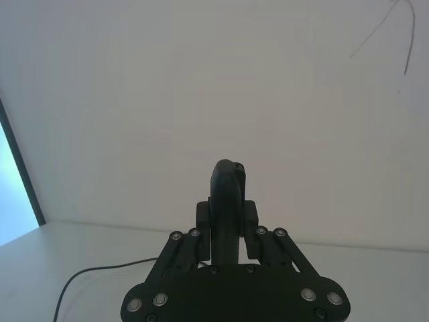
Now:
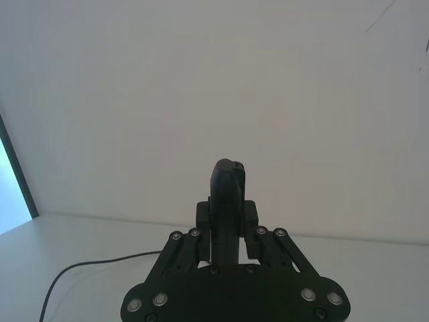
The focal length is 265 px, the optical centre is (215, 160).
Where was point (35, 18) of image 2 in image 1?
[45, 38]
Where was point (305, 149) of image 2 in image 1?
[298, 161]
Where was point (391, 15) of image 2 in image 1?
[373, 41]
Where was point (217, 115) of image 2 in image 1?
[216, 129]
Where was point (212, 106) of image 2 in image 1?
[211, 121]
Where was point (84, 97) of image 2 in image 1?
[91, 111]
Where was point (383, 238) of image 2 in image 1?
[371, 243]
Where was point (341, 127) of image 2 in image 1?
[330, 140]
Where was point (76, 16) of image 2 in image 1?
[84, 37]
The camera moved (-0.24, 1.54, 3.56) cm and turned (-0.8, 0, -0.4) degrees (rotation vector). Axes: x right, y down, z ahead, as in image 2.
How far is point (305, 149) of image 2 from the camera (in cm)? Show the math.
In image 1: (298, 161)
Lens distortion: small
With the camera's turn undone = (298, 161) rotated by (0.8, 0, 0.4) degrees = (298, 158)
Disparity in y = 158 - 149 = 9 px, too small to triangulate
Estimated depth ~ 47.6 cm
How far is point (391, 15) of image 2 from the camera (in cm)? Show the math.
In image 1: (373, 41)
Lens distortion: small
With the camera's turn undone = (373, 41) rotated by (0.8, 0, 0.4) degrees = (375, 38)
Disparity in y = 38 - 15 = 23 px
Pixels from centre = 38 - 160 = -122 px
Depth = (focal length * move down - pixels from centre * move ahead) / disparity = (265 * 1.54 - (-122) * 3.56) / 23 = (408.1 - (-434.32)) / 23 = 842.42 / 23 = 36.6 cm
